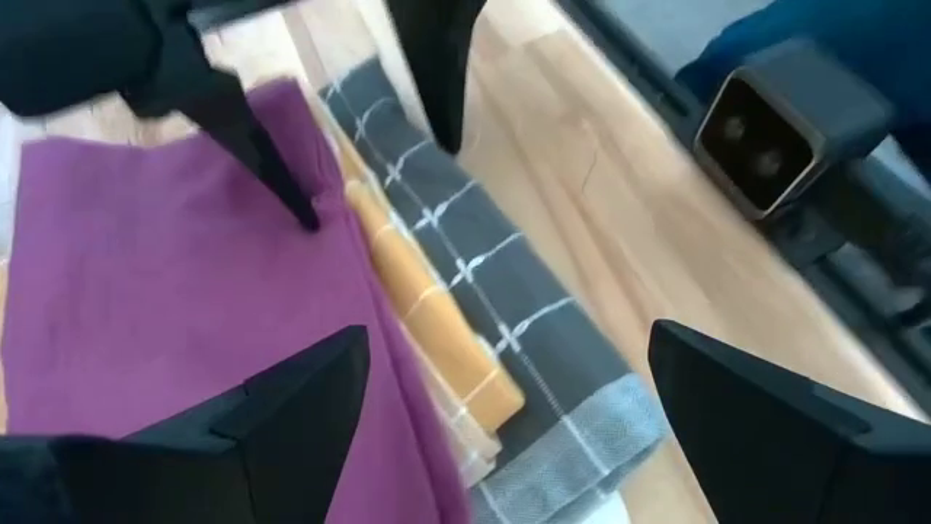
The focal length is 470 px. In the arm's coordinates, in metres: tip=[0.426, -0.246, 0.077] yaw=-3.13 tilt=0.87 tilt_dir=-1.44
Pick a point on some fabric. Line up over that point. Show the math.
Fabric: at (586, 430)
Where the gripper would land: (523, 401)
Offset right in the picture ≈ 0.019 m
Offset up in the picture ≈ -0.010 m
Picture right, in the arm's axes = (cos(yaw), sin(yaw)) = (cos(-3.13), sin(-3.13)) = (-1.000, -0.012)
Picture up, in the arm's axes = (-sin(yaw), cos(yaw)) = (0.012, -1.000)
Move = offset right × picture right + offset up × picture up = 0.019 × (-1.000, -0.012) + (-0.010) × (0.012, -1.000) = (-0.019, 0.010) m
Target = tip + move = (0.426, -0.246) + (-0.019, 0.010) = (0.407, -0.236) m
Length of the move = √((-0.019)² + 0.010²) = 0.021 m
Already lined up (within 0.02 m)? 0.021 ≥ 0.02, so no
